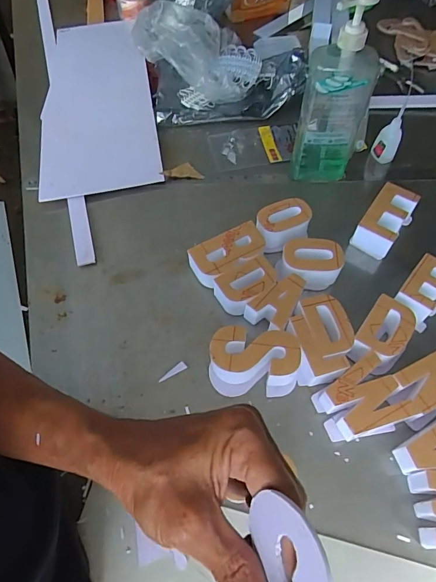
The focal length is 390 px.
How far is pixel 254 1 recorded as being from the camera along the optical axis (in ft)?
3.15

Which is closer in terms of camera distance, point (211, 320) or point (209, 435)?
point (209, 435)

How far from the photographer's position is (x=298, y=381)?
0.52m

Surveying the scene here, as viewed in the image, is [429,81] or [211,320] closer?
[211,320]

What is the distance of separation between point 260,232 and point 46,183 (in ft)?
1.69

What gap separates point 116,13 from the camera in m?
1.02

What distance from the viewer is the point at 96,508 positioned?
0.44m

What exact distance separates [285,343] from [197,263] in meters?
0.17

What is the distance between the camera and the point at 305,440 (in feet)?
1.61

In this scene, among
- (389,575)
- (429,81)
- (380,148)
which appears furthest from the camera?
(429,81)

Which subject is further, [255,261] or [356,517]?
[255,261]

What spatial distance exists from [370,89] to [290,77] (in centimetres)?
26.7

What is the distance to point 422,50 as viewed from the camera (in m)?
0.86

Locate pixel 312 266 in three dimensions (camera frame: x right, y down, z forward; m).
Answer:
(0.134, -0.035, 0.560)

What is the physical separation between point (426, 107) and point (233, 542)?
85.6 cm

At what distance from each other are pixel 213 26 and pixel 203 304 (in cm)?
61.1

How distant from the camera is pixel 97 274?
1.984 feet

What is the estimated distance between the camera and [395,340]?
50.5cm

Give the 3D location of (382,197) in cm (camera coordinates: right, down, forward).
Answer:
(25.9, -14.8, 62.1)

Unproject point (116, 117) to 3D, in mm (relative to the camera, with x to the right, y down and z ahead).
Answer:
(-210, -360, 800)

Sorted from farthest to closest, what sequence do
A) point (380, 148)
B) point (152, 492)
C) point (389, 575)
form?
1. point (380, 148)
2. point (389, 575)
3. point (152, 492)

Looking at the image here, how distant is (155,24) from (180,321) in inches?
23.65

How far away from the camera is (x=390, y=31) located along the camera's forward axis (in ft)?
3.04
